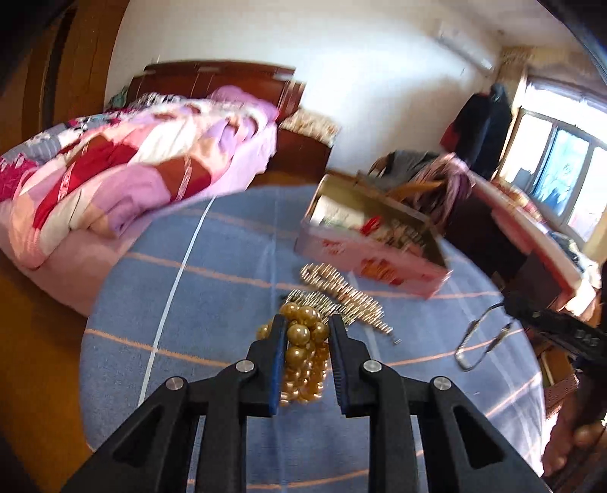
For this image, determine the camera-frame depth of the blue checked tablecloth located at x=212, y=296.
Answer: 19.0 cm.
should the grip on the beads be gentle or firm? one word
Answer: Gentle
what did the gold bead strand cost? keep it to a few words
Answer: can't tell from a photo
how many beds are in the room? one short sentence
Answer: There is one bed.
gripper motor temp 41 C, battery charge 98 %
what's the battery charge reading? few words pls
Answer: 98 % charge
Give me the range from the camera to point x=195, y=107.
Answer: 122.9 cm.
